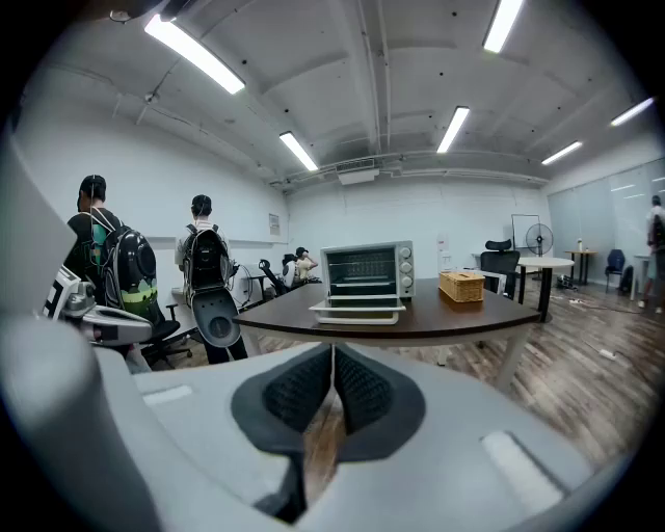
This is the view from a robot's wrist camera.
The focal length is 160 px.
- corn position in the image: Can't see any corn.
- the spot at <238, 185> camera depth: 2.81 m.
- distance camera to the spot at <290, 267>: 2.58 m.
